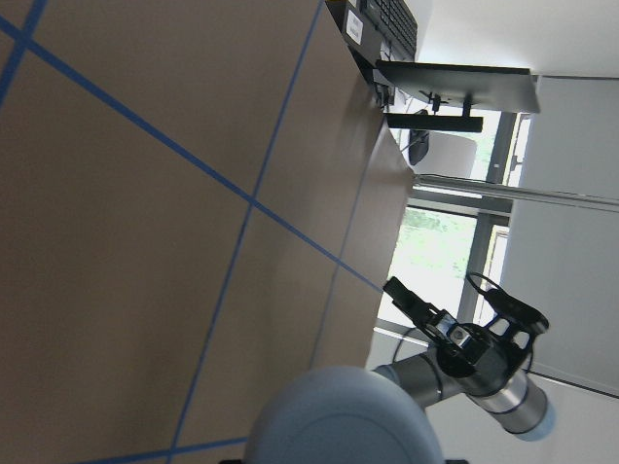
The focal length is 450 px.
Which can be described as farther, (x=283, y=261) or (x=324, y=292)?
(x=324, y=292)

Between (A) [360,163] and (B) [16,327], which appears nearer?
(B) [16,327]

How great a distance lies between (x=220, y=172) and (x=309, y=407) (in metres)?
0.509

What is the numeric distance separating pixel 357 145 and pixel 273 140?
0.319 meters

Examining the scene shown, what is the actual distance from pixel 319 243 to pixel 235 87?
1.251 ft

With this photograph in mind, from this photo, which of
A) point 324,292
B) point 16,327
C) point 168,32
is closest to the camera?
point 16,327

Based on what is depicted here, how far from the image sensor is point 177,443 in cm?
65.4

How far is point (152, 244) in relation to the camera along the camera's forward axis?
564 mm

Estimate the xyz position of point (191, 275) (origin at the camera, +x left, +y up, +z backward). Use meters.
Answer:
(0.166, -0.061, -0.633)

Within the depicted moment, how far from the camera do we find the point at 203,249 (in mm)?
647

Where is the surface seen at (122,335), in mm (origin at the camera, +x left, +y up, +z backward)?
(226, -125, -545)

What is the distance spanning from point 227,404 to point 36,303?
0.386 m

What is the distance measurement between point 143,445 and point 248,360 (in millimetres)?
232

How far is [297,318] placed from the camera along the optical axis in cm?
88.8

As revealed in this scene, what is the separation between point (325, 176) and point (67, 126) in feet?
1.774

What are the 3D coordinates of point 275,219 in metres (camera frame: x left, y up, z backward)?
(0.058, 0.022, -0.783)

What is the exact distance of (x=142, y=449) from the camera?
57.9 centimetres

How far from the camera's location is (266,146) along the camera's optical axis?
731mm

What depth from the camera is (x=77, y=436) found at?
50.2 cm

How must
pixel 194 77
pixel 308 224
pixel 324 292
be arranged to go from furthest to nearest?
pixel 324 292
pixel 308 224
pixel 194 77

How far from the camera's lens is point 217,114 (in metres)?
0.626

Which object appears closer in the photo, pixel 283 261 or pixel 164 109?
pixel 164 109

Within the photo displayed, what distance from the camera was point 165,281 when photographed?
59.3cm
